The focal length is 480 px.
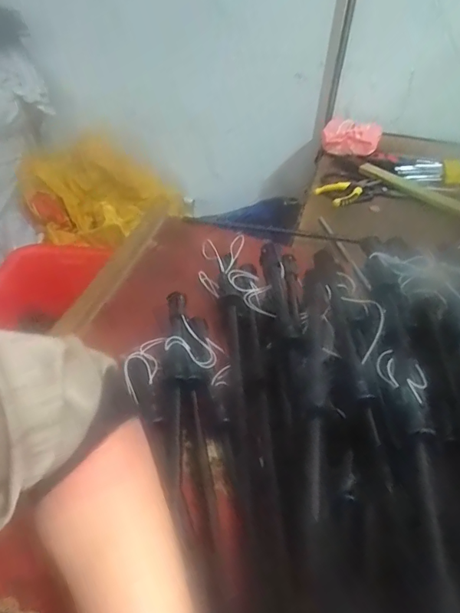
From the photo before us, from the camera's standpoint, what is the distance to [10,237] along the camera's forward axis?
1.418 meters

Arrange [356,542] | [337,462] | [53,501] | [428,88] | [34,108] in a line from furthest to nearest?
[34,108] > [428,88] > [337,462] > [356,542] > [53,501]

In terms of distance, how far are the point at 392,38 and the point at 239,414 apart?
91.4cm

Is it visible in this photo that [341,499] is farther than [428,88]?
No

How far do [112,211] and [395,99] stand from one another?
76.3cm

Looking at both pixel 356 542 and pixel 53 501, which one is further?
pixel 356 542

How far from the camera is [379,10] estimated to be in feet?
3.177

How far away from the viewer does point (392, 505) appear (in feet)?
1.193

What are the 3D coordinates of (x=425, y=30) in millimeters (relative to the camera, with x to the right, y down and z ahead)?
(396, -559, 977)

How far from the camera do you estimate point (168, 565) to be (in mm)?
301

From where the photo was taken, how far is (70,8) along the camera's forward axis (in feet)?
3.019

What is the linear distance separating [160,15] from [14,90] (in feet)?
1.429

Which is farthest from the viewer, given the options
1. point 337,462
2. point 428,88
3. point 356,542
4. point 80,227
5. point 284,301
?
point 80,227

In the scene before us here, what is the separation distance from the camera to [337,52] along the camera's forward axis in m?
1.050

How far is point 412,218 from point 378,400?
1.756ft

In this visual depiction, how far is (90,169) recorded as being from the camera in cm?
126.1

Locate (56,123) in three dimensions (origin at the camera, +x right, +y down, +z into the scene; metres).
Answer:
(-0.442, -0.466, 1.230)

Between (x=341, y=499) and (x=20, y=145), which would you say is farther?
(x=20, y=145)

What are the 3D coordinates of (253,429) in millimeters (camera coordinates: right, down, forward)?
(21, 113, 444)

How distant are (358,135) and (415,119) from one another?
0.707ft

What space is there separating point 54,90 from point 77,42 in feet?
0.583

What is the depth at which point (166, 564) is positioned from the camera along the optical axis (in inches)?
11.81

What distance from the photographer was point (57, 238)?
1.303m
